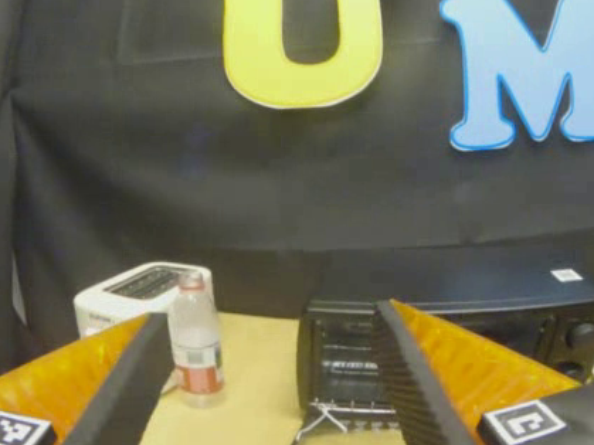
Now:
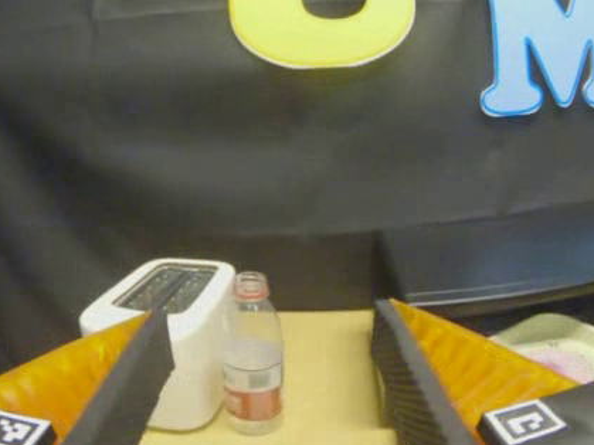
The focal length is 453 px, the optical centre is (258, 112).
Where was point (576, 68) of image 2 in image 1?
[552, 102]
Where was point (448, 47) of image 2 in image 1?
[423, 85]
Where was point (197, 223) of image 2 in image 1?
[196, 236]
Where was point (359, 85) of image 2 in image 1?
[338, 121]
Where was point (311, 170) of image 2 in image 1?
[291, 195]
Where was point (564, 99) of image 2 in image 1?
[539, 134]
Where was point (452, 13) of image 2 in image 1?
[427, 53]
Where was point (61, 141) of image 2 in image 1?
[91, 163]
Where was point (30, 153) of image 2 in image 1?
[66, 173]
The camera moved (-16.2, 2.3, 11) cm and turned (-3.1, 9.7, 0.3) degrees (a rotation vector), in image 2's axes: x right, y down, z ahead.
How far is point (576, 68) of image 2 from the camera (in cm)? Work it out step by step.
Same point in image 1: (552, 102)
Lens distortion: too large to triangulate
Depth by eye ~ 66.3 cm
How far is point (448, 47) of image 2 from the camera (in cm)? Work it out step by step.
Same point in image 1: (423, 85)
Lens distortion: too large to triangulate
Depth by eye ~ 70.0 cm
